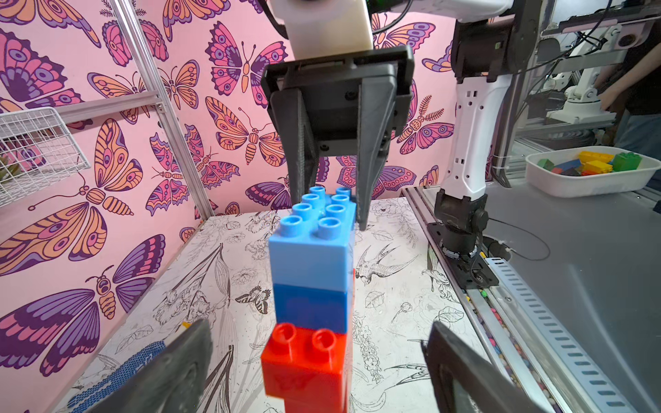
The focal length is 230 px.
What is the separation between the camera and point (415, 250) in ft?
1.826

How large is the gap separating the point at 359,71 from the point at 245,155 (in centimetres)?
70.9

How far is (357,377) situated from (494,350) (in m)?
0.214

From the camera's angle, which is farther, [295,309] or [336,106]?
[336,106]

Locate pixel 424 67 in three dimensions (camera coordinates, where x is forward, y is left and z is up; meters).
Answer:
(0.630, -0.284, 0.342)

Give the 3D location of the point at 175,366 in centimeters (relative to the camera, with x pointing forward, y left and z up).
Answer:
(7.1, 4.5, -4.7)

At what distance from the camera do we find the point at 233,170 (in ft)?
2.687

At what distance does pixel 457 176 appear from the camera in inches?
16.86

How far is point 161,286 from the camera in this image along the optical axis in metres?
0.595

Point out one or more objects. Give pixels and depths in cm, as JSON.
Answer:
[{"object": "long light-blue brick", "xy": [311, 257], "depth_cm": 8.5}, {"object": "darker blue brick", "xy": [311, 307], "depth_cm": 9.1}]

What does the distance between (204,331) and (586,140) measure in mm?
1462

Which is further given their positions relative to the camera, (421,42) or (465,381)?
(421,42)

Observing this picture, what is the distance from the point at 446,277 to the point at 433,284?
1.26 inches

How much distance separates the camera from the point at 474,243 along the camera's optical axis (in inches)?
19.41

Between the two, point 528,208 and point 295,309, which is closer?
point 295,309

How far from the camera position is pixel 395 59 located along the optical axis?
144 mm

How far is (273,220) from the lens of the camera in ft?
2.545

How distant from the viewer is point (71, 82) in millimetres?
494
